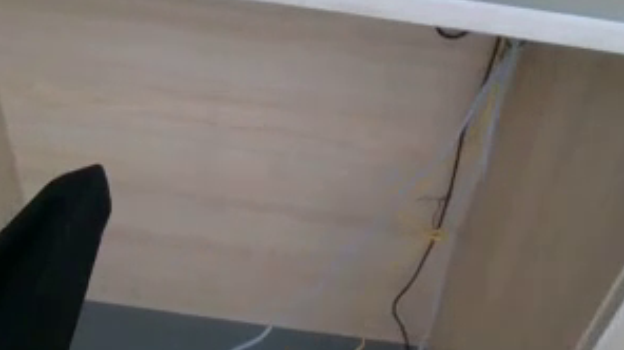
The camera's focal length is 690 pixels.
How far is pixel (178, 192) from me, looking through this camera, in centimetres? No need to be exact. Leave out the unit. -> 111
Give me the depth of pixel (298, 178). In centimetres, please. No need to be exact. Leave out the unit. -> 106
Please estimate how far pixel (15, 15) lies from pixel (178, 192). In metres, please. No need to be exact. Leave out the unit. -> 0.34
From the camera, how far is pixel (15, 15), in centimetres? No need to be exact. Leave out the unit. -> 93
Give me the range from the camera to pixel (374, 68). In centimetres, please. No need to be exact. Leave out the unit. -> 93
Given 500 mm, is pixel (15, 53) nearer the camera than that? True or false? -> False.
